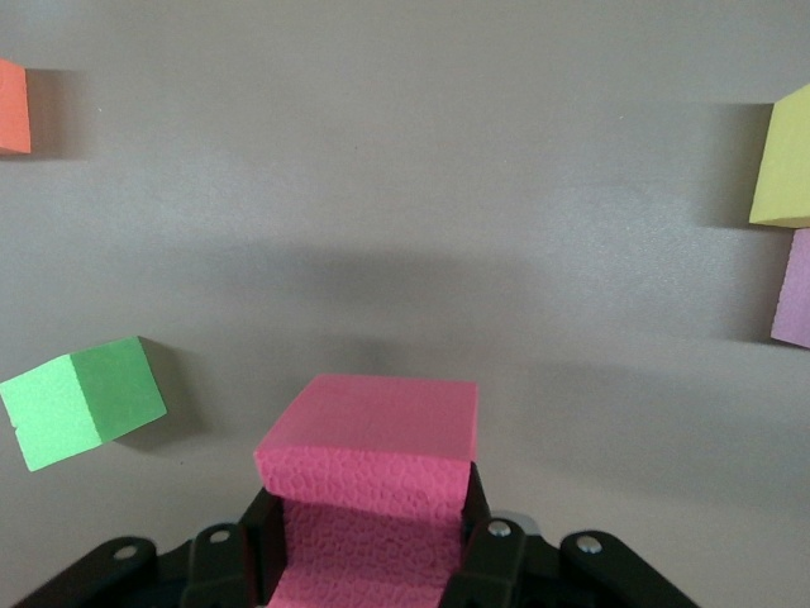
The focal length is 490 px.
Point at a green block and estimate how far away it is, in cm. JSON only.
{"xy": [84, 407], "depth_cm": 29.3}
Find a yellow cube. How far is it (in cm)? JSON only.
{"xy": [785, 158], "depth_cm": 23.3}
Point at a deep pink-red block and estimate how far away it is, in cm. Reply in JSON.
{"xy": [373, 443], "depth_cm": 13.2}
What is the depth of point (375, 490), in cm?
12.9
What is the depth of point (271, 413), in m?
0.332
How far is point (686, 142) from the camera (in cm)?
26.4
